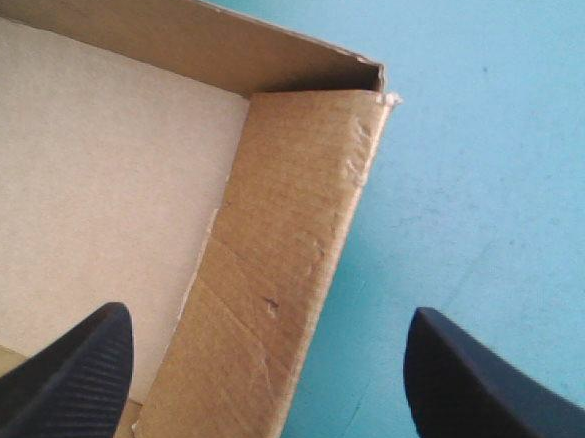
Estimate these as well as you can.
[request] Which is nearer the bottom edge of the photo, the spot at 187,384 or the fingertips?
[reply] the spot at 187,384
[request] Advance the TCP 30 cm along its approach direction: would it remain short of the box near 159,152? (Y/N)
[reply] N
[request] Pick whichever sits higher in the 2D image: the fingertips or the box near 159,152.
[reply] the box near 159,152
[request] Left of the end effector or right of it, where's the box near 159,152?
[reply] left
